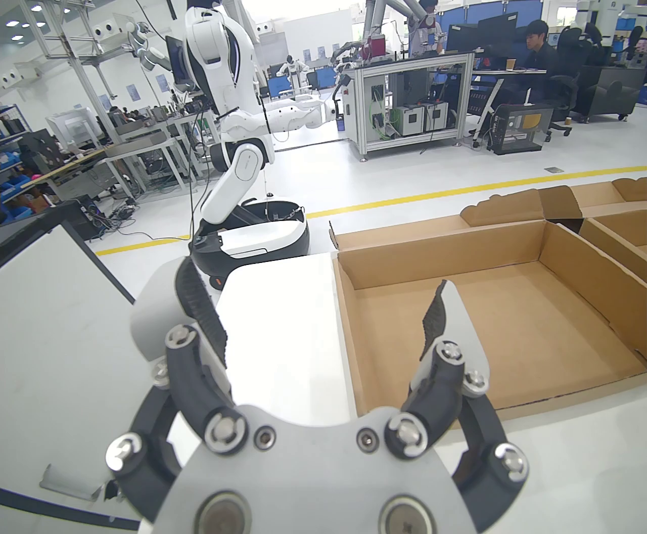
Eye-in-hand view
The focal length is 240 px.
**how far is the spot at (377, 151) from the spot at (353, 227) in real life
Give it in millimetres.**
1714 mm

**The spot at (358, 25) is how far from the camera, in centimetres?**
392.4 cm

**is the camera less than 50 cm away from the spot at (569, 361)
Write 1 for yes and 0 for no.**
1

